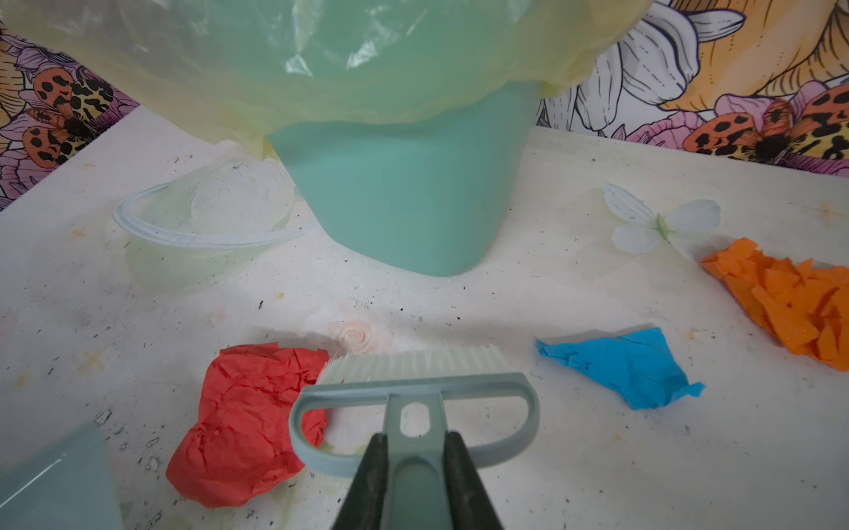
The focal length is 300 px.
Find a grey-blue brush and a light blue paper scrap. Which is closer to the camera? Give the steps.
Grey-blue brush: pixel (417, 486), depth: about 7.1 cm
Light blue paper scrap: pixel (629, 363), depth: about 22.2 cm
Depths: 7.1 < 22.2
Answer: grey-blue brush
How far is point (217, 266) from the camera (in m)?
0.315
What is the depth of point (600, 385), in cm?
22.4
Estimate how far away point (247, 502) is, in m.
0.217
